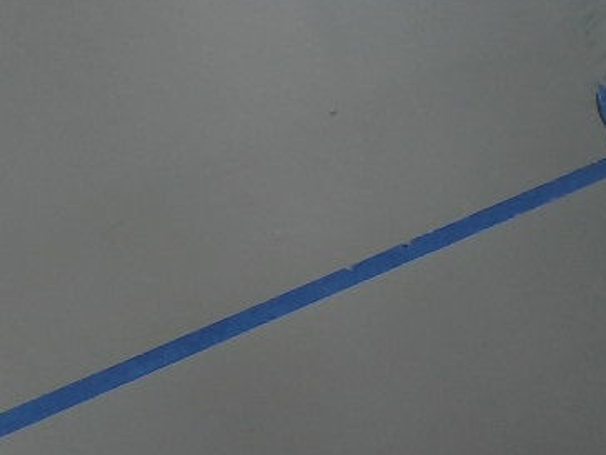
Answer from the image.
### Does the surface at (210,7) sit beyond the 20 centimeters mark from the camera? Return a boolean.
True

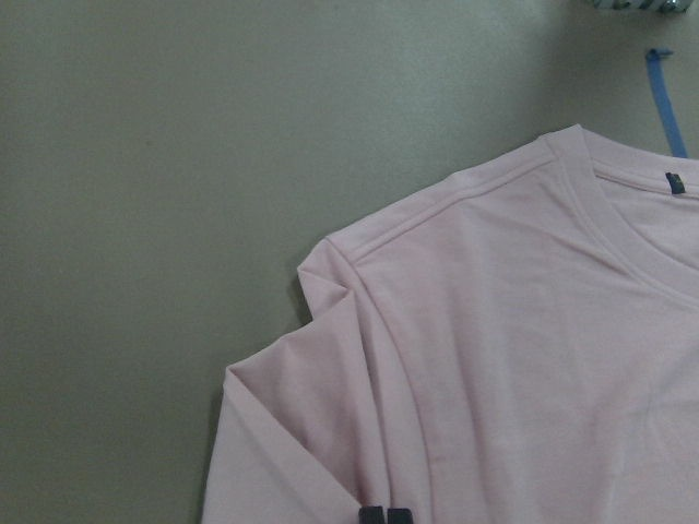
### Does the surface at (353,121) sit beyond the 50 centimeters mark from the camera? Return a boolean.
False

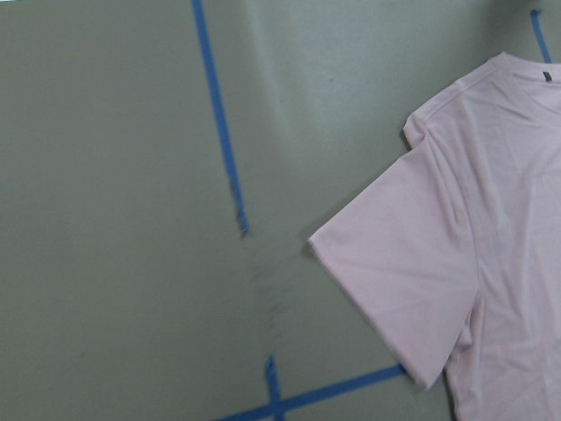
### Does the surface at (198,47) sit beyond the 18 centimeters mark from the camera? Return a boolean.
True

